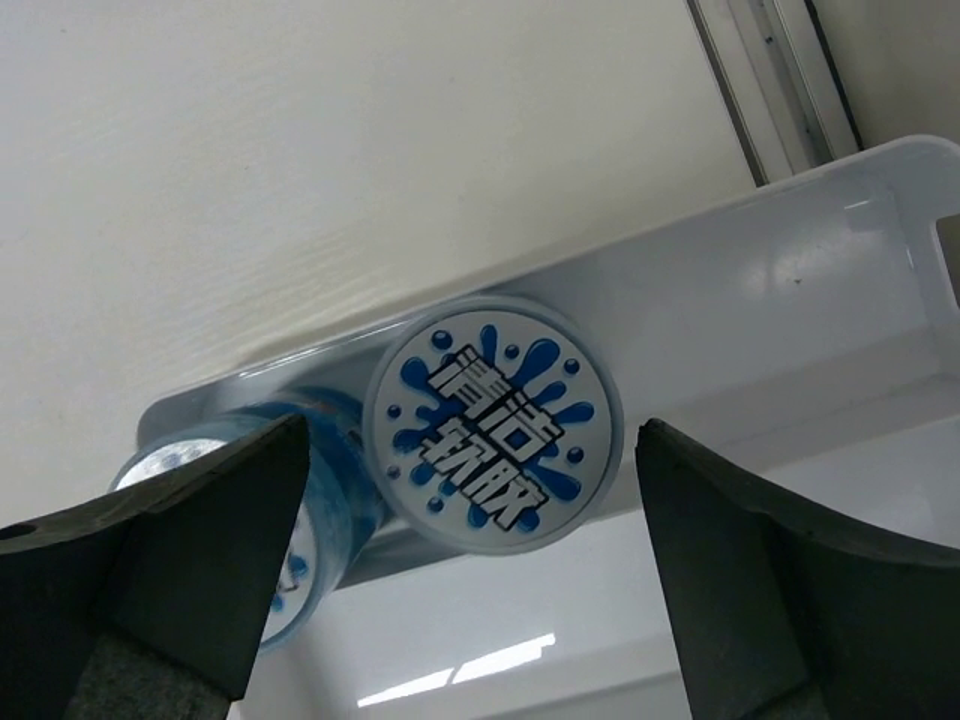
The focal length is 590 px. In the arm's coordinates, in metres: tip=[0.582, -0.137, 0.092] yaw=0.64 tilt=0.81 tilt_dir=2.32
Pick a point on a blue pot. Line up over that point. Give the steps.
Blue pot: at (491, 423)
Where the gripper would land: (470, 431)
Error right in the image ≈ 0.006 m
Error up in the image ≈ 0.003 m
Image right, in the arm's axes = (cos(yaw), sin(yaw)) = (cos(0.64), sin(0.64)) = (0.802, 0.597)
Image up, in the arm's axes = (-sin(yaw), cos(yaw)) = (-0.597, 0.802)
Move = error right * image right + error up * image up = 0.006 * (0.802, 0.597) + 0.003 * (-0.597, 0.802) = (0.003, 0.006) m
Target = tip + move = (0.582, -0.137) + (0.003, 0.006) = (0.585, -0.131) m
Distance to move = sqrt(0.003^2 + 0.006^2) = 0.007 m
Lined up before moving (within 0.02 m)? 0.007 < 0.02, so yes
